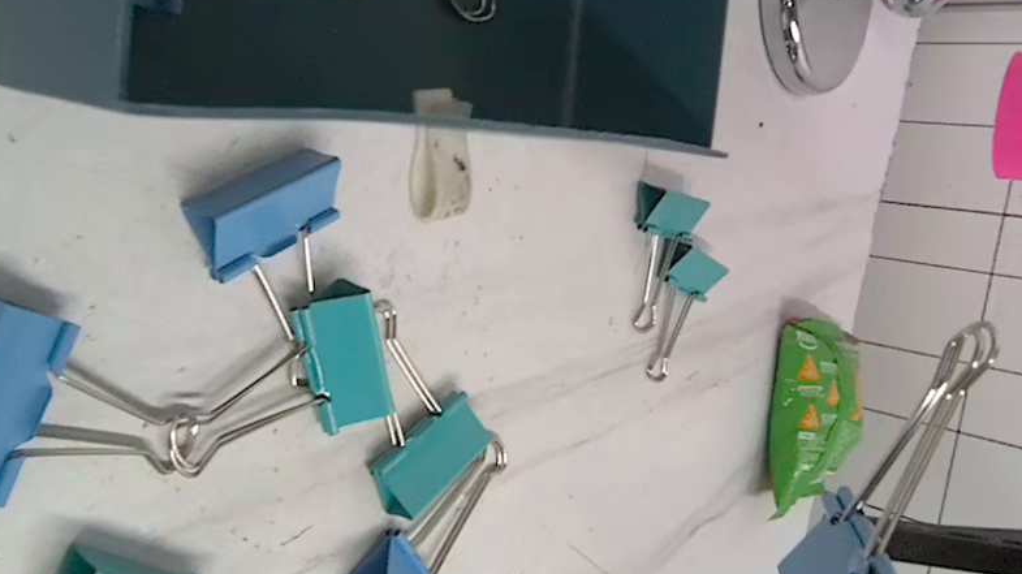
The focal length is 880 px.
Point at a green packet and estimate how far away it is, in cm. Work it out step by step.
Position in the image: (815, 408)
Endpoints: (815, 319), (815, 495)
Span in the image = 495 - 319 = 176 px
True span ≈ 13.4 cm
Distance from the camera = focal length · true span / span in the image = 880 · 13.4 / 176 = 67.0 cm
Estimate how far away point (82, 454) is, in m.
0.266
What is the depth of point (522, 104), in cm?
29.1
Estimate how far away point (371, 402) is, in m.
0.339
